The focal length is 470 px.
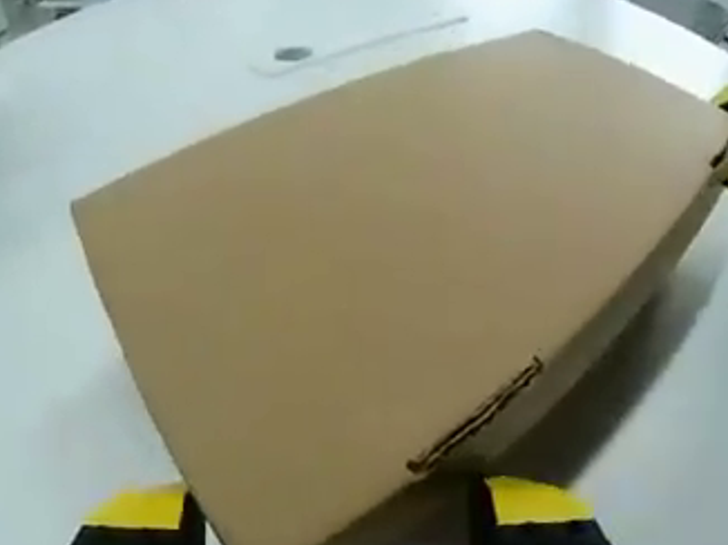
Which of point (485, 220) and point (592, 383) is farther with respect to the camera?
point (592, 383)

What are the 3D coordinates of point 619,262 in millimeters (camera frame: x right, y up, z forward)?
(78, 3, 130)

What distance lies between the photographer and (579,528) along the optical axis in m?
0.08

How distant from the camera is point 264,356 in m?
0.11

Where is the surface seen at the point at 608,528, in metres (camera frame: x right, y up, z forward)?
(0.108, -0.109, 0.163)

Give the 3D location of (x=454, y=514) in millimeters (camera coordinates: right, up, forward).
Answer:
(38, -98, 173)

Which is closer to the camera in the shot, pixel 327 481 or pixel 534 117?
pixel 327 481

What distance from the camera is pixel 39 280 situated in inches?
9.90

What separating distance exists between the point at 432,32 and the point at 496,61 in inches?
11.80

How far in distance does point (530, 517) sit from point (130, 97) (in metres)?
0.47

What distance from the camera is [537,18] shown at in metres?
0.55

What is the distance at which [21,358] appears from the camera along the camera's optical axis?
0.21 metres

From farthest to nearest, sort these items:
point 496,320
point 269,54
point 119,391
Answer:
point 269,54 → point 119,391 → point 496,320

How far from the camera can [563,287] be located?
0.409ft

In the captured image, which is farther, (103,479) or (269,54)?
(269,54)

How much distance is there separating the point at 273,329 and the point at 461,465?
0.06 m

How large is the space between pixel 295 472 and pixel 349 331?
3.8cm

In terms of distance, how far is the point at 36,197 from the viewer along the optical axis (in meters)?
0.31

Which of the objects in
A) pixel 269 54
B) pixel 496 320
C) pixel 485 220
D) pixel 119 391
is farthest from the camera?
pixel 269 54

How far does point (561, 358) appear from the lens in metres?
0.11

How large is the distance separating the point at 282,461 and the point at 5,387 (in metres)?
0.21

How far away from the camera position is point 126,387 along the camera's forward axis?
207 mm

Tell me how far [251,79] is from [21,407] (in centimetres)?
34.2
